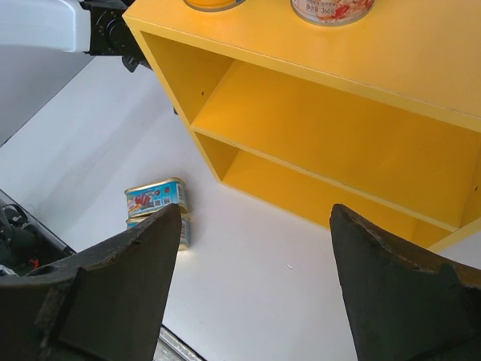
Looking down the gripper's axis, the fingertips are behind the steel can at pixel (x=329, y=3) by fourteen centimetres.
The steel can at pixel (x=329, y=3) lies to the gripper's right.
